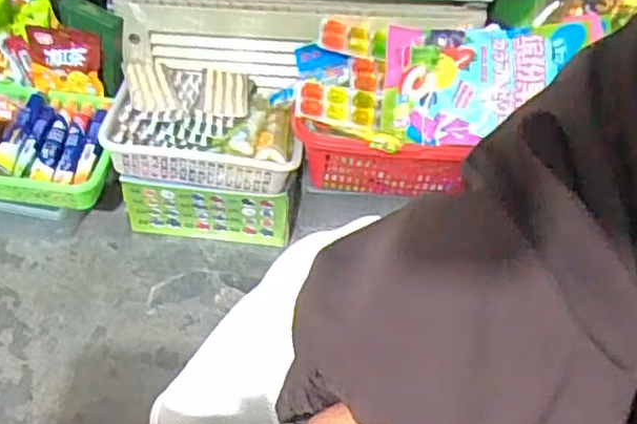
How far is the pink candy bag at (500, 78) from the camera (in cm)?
84.6
